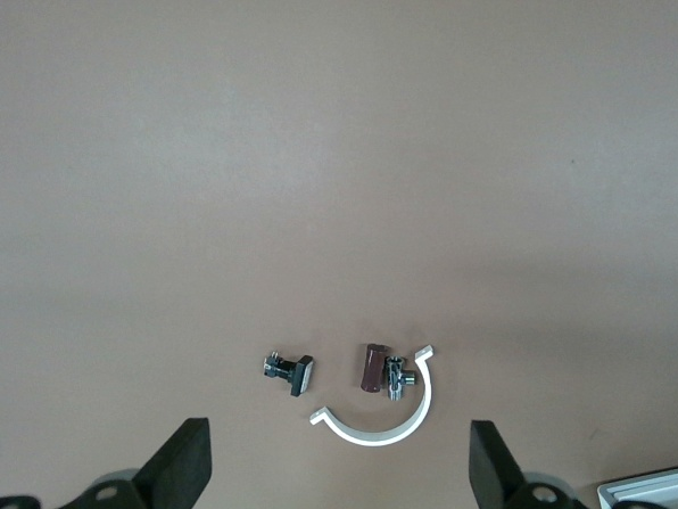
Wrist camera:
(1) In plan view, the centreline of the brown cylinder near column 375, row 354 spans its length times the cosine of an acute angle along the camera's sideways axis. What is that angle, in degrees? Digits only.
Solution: 81
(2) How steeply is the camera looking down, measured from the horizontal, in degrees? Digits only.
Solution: 81
